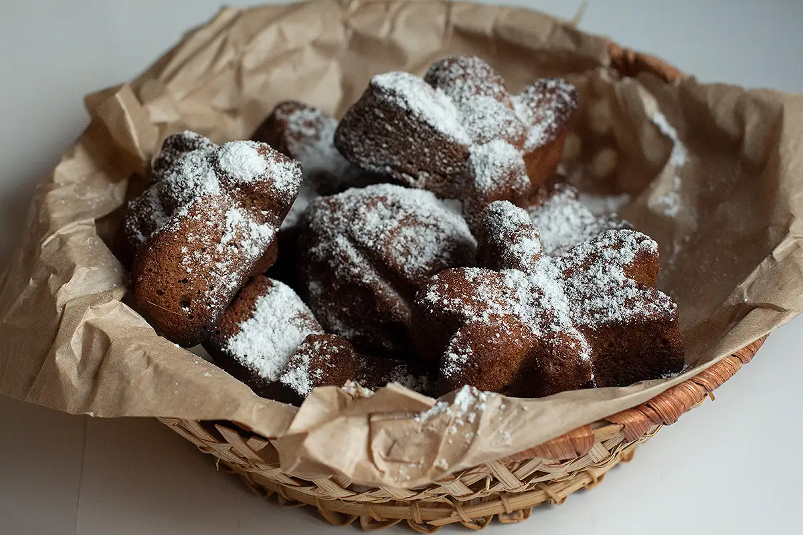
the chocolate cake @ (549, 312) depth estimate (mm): 380
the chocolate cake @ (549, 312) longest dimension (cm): 8
